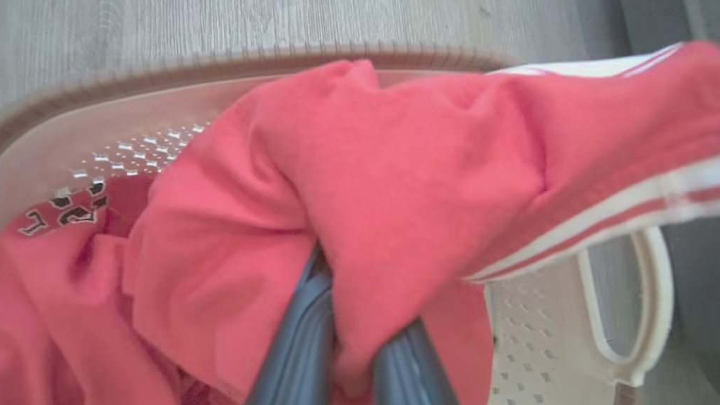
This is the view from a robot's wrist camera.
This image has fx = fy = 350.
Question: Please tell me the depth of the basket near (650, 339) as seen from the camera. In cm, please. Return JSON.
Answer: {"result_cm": 15.0}

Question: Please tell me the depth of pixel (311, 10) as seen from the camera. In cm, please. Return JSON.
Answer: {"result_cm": 30.0}

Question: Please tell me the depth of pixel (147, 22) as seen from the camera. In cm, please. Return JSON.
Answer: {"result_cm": 27.7}

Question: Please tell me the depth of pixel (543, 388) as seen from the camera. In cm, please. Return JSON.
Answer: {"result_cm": 20.3}

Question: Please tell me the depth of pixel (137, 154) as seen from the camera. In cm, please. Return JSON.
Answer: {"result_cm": 17.7}

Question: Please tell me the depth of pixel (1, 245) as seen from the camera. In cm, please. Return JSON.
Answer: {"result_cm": 13.4}

